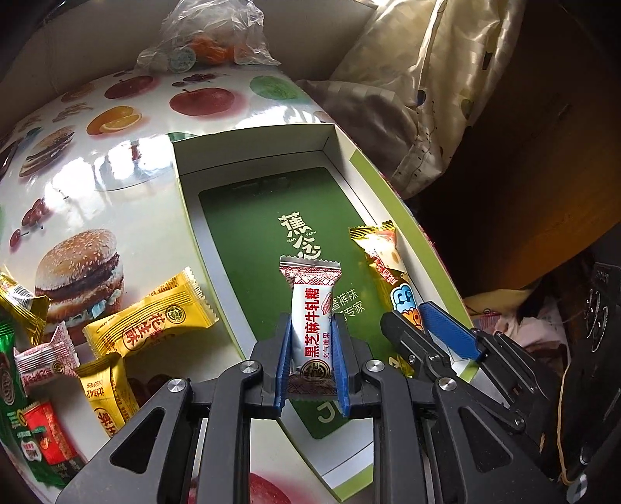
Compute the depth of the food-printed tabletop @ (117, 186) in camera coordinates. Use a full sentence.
The camera is separated from the food-printed tabletop @ (117, 186) by 143 mm.
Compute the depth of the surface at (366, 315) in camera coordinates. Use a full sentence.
The camera is separated from the surface at (366, 315) by 160 mm.
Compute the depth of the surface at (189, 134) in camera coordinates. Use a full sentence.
The camera is separated from the surface at (189, 134) by 190 mm.
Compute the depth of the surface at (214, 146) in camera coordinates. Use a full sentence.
The camera is separated from the surface at (214, 146) by 154 mm.
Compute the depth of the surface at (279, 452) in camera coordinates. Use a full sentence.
The camera is separated from the surface at (279, 452) by 106 mm.
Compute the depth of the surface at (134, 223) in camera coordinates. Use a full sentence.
The camera is separated from the surface at (134, 223) by 137 mm.
